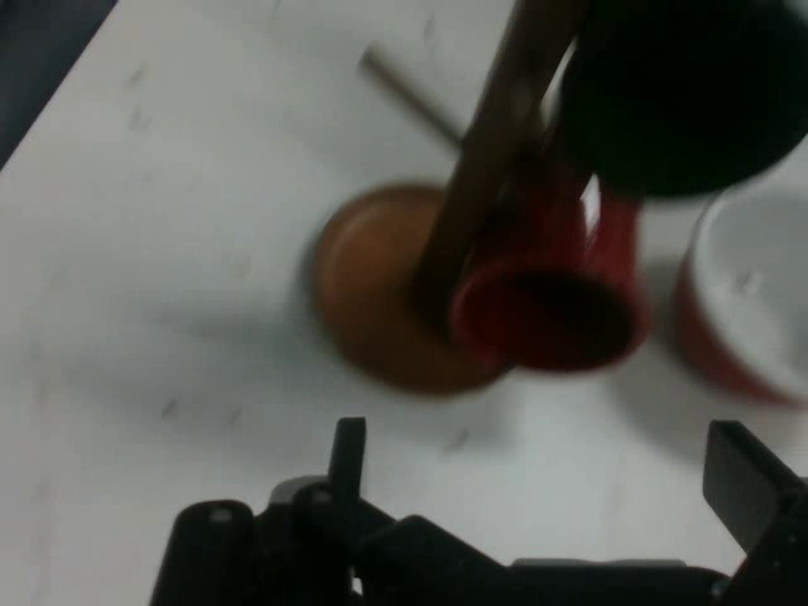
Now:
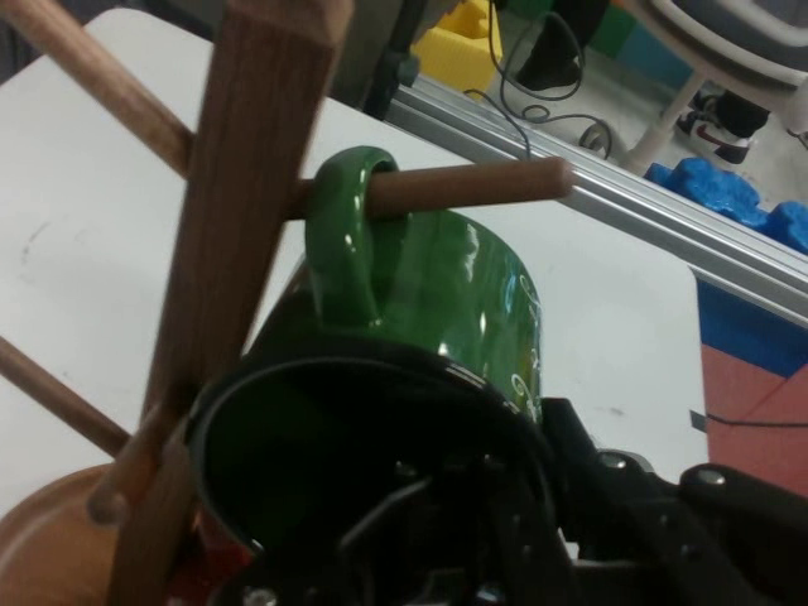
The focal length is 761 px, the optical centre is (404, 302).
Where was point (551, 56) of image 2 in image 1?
out of view
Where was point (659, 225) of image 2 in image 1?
out of view
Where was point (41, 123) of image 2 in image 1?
out of view
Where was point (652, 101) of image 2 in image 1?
out of view
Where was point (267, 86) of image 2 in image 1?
out of view
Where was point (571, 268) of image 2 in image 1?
out of view
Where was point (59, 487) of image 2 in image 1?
[357, 194]
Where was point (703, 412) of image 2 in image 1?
out of view
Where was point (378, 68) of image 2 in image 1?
out of view
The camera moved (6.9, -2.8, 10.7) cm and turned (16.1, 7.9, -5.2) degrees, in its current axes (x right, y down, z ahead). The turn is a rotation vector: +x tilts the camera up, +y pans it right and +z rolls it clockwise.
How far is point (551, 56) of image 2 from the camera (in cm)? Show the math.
In image 1: out of view, so can't triangulate
Depth ≈ 202.8 cm
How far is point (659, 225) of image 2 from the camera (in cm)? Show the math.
In image 1: out of view, so can't triangulate
Depth ≈ 86.1 cm
